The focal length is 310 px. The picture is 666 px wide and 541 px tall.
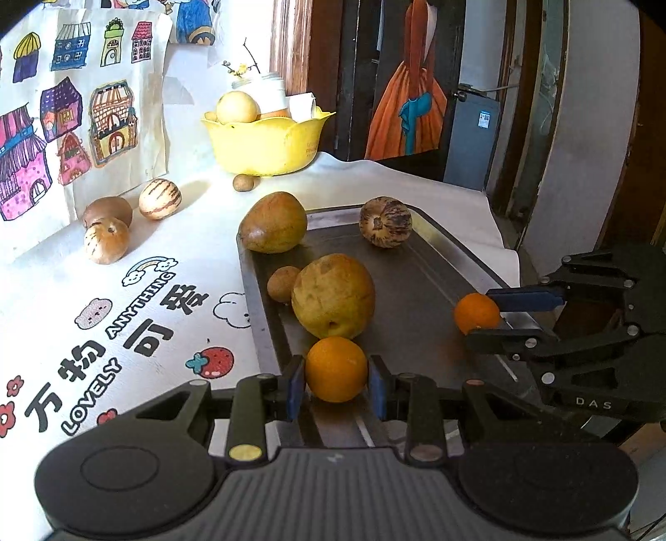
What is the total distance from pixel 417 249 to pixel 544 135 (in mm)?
2214

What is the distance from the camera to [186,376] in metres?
0.167

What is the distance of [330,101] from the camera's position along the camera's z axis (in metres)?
0.638

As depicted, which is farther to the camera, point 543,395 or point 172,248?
point 172,248

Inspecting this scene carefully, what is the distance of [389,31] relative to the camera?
0.647 meters

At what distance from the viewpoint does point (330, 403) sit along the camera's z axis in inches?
6.39

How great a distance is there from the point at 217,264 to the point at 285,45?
1.498 ft

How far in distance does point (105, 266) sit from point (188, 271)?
0.103 m

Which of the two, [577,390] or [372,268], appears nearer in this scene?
[577,390]

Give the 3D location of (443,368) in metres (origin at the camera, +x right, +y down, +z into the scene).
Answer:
(0.070, 0.052, 0.186)

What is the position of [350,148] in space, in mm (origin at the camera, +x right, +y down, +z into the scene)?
(40, -380, 786)

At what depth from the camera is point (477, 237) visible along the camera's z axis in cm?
34.5

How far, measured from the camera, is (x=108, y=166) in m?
0.282

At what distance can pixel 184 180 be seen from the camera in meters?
0.434

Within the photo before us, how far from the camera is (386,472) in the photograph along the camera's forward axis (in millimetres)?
52

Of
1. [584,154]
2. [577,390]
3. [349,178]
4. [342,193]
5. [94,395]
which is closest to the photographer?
[577,390]

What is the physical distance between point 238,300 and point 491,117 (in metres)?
1.916

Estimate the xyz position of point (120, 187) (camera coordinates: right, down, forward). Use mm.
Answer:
(-280, -130, 314)

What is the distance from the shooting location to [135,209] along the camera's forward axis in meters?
0.351

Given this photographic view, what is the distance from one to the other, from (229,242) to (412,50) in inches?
36.97

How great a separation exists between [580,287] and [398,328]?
0.433 ft

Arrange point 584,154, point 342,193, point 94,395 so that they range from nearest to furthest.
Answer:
point 94,395
point 342,193
point 584,154
